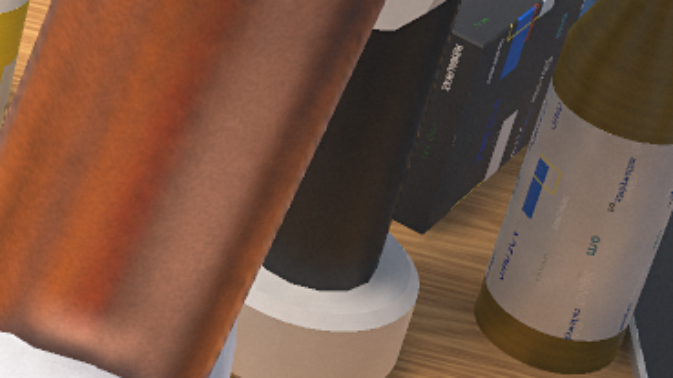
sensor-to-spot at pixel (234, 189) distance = 0.53 meters
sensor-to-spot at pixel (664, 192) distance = 0.86 meters
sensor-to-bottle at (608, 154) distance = 0.84 meters
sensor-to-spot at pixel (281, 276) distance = 0.84 meters
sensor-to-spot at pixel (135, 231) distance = 0.53 meters
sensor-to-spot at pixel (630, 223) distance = 0.86 meters
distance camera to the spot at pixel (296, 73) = 0.51 meters
